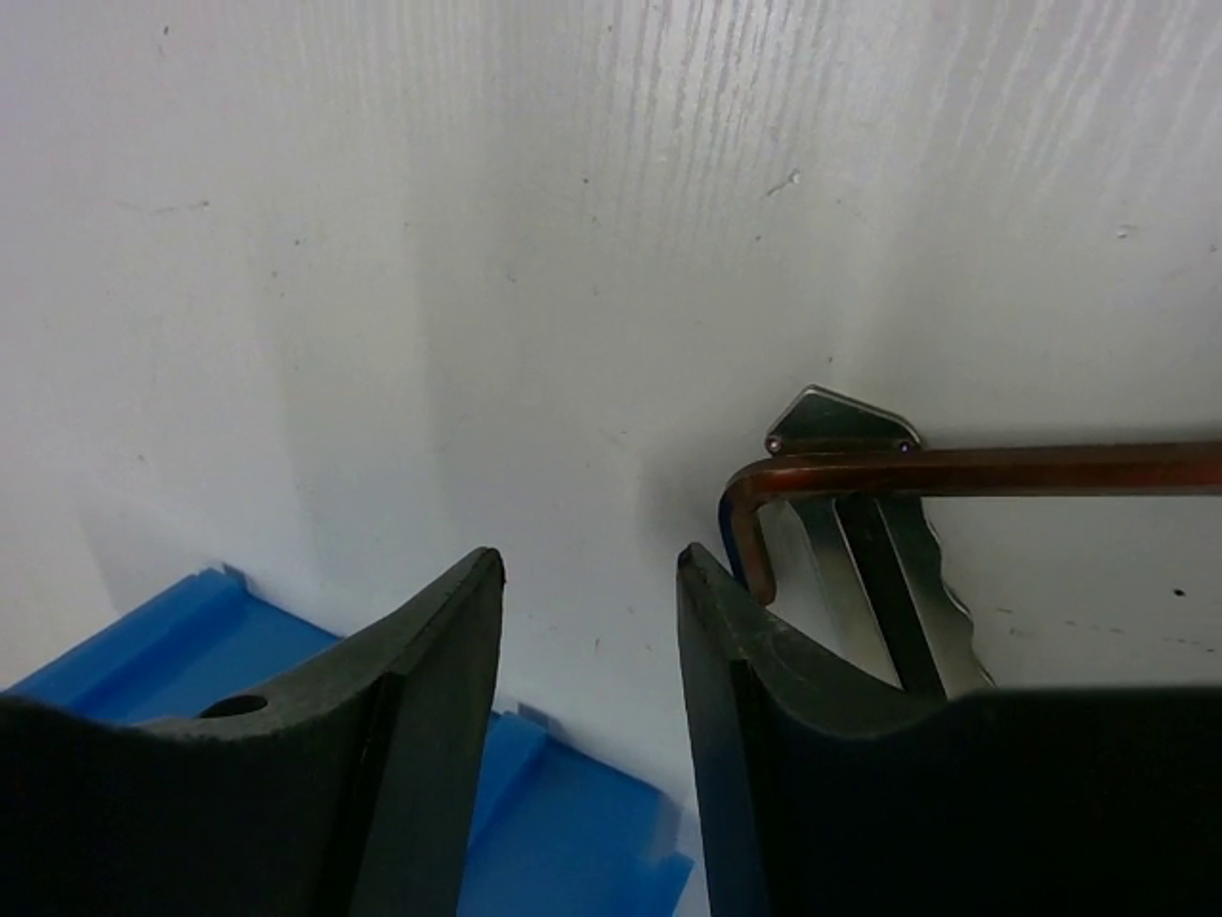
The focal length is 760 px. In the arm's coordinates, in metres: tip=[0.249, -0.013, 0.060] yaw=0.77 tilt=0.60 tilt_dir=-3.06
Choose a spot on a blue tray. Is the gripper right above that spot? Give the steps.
Blue tray: pixel (566, 831)
Spot straight below the gripper: (665, 478)
Error right in the picture ≈ -0.018 m
Error up in the picture ≈ -0.111 m
Picture right, in the arm's axes = (cos(yaw), sin(yaw)) = (cos(0.77), sin(0.77)) = (0.718, 0.696)
Picture up, in the arm's axes = (-sin(yaw), cos(yaw)) = (-0.696, 0.718)
Move = error right * picture right + error up * picture up = -0.018 * (0.718, 0.696) + (-0.111) * (-0.696, 0.718) = (0.064, -0.092) m
Goal = tip + move = (0.249, -0.013) + (0.064, -0.092) = (0.313, -0.105) m
Distance to move = sqrt(0.064^2 + (-0.092)^2) = 0.112 m
Lined up (within 0.02 m)? 0.112 >= 0.02, so no
